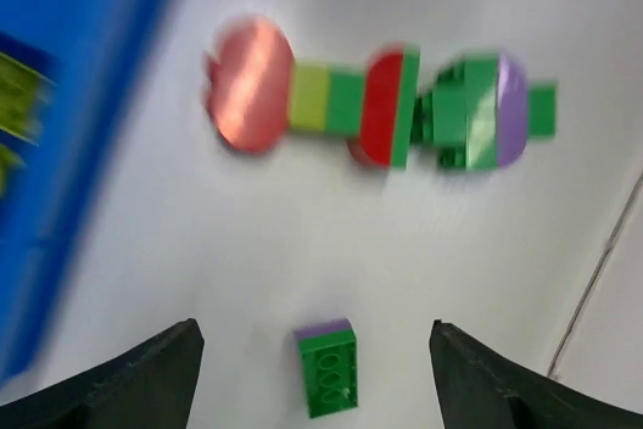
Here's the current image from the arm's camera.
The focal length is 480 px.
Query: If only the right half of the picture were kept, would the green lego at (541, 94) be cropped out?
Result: no
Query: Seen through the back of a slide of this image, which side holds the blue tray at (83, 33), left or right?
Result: right
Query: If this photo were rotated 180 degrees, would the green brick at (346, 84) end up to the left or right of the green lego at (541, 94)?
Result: right
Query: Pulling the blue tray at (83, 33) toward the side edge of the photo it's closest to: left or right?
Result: left
